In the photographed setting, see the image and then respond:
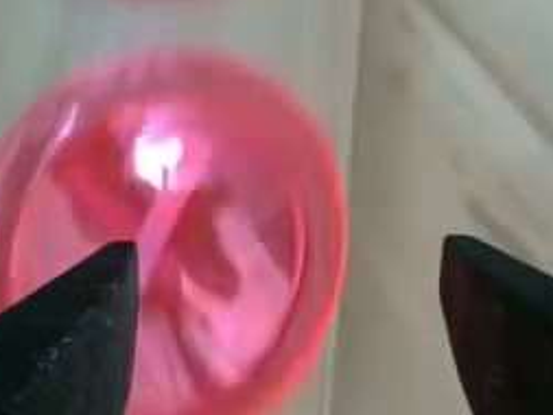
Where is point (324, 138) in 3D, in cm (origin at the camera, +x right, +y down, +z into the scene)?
(1.7, -2.5, 25.7)

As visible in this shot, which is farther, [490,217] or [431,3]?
[431,3]

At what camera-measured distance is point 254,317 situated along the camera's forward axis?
0.26 meters

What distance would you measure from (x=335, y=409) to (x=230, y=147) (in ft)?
0.37

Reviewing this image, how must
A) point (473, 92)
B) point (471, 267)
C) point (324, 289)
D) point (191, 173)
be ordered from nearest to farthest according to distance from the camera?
point (471, 267) → point (324, 289) → point (191, 173) → point (473, 92)

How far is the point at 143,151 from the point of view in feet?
0.95

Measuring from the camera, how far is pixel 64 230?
0.29m

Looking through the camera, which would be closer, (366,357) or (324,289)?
(324,289)

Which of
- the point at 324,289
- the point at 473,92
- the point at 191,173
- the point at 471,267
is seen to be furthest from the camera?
the point at 473,92

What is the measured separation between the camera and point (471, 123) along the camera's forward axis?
311 mm

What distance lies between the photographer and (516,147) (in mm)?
304

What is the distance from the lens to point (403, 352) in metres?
0.29

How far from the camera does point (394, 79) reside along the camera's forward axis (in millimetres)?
325

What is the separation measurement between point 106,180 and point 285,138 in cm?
7.8

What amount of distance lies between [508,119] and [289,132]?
0.339 ft

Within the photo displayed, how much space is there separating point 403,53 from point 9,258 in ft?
0.64

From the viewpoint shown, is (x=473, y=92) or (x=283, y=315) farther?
(x=473, y=92)

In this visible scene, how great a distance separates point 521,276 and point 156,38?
244 millimetres

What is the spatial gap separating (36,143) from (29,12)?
7.8cm

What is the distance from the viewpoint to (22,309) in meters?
0.08

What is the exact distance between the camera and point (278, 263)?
0.858 ft

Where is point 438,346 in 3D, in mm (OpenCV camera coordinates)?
(63, 54, 289)

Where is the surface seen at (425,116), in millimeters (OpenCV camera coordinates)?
(65, -41, 317)
